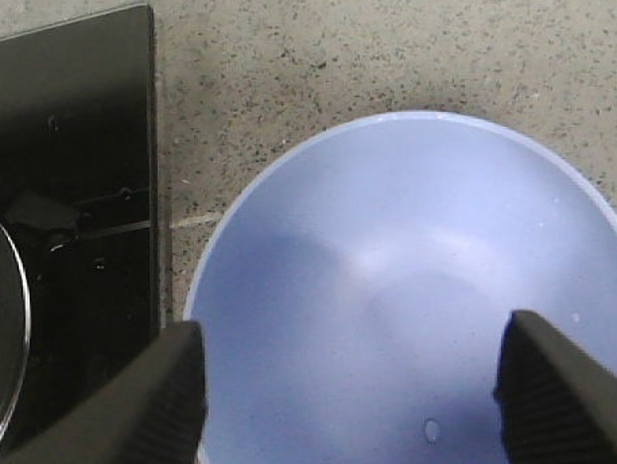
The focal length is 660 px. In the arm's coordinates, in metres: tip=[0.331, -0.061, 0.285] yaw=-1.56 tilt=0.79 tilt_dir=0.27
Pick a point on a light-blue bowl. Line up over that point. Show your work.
Light-blue bowl: at (361, 278)
Where the gripper would land: (463, 412)
Offset right in the picture ≈ -0.037 m
Offset up in the picture ≈ 0.055 m
Picture right, in the arm's axes = (cos(yaw), sin(yaw)) = (cos(-1.56), sin(-1.56)) = (0.011, -1.000)
Picture up, in the arm's axes = (-sin(yaw), cos(yaw)) = (1.000, 0.011)
Move = offset right × picture right + offset up × picture up = -0.037 × (0.011, -1.000) + 0.055 × (1.000, 0.011) = (0.055, 0.038) m
New position = tip + move = (0.331, -0.061) + (0.055, 0.038) = (0.386, -0.023) m
Length of the move = √(0.055² + 0.038²) = 0.067 m
Lined up before the move (within 0.02 m)? 0.067 ≥ 0.02, so no
